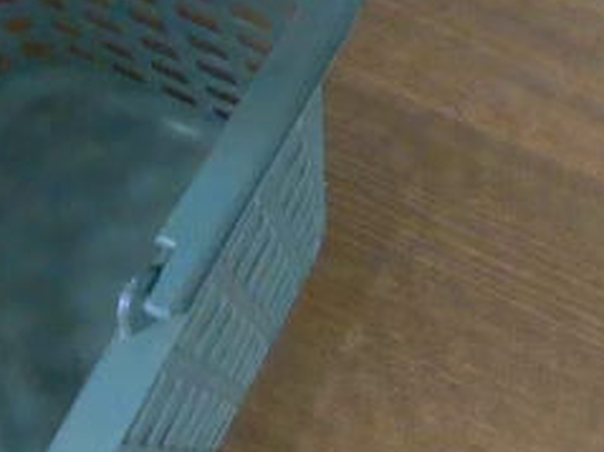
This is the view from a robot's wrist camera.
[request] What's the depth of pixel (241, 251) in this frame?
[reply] It's roughly 31.9 cm from the lens.
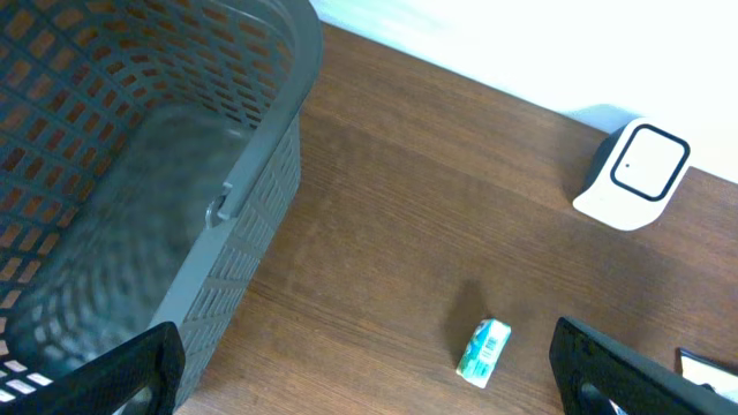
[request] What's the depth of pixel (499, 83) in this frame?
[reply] It's roughly 57.6 cm from the lens.
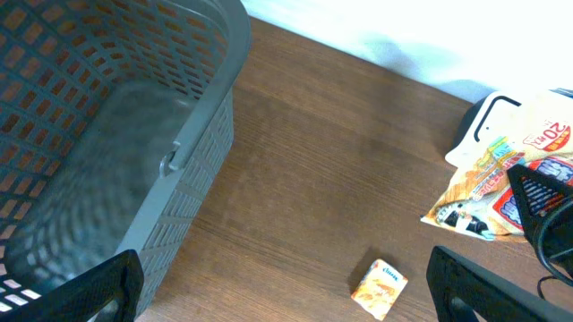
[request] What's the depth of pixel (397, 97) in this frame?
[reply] It's roughly 56.6 cm from the lens.
